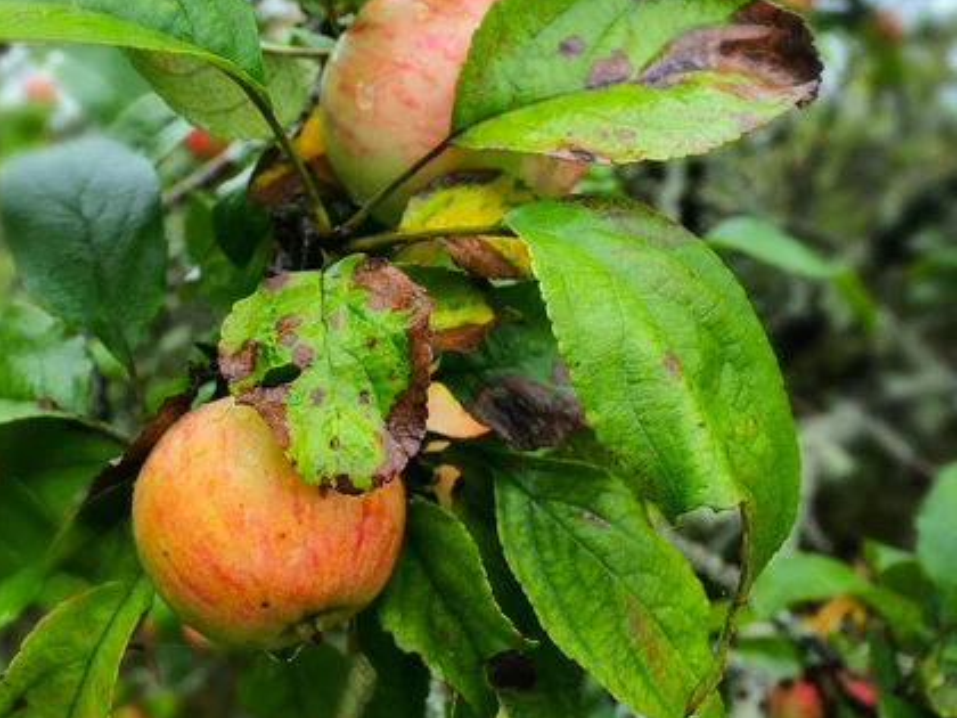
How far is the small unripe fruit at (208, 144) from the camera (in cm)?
67.1
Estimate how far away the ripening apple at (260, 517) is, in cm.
31.5
